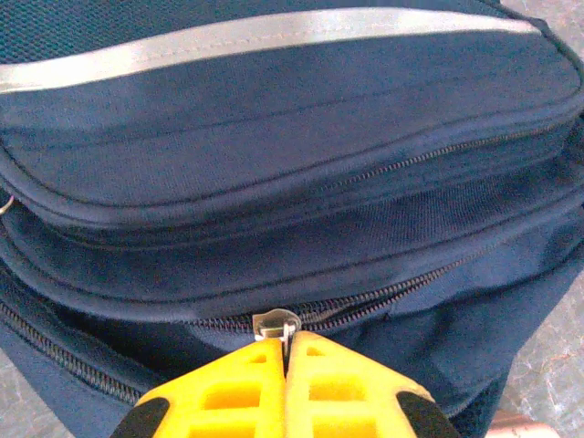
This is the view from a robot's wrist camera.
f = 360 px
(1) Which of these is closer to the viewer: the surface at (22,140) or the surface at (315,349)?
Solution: That would be the surface at (315,349).
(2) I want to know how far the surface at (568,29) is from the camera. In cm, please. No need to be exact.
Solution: I'd estimate 37cm.
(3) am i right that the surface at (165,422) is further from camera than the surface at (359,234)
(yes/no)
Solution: No.
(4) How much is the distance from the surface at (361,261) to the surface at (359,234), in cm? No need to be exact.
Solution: About 1cm apart.
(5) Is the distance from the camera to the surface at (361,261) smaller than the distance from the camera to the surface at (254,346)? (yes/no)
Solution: No.
